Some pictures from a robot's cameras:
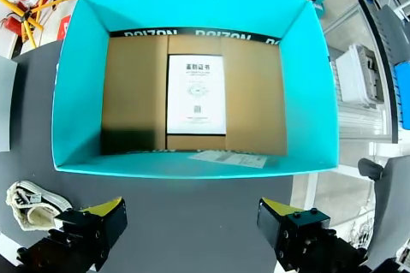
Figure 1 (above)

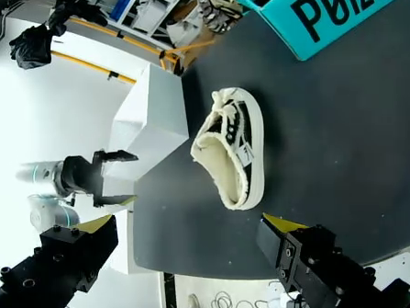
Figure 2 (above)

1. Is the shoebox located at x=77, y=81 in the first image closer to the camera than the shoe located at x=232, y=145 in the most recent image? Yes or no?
Yes.
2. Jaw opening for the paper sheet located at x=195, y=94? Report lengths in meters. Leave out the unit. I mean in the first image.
0.113
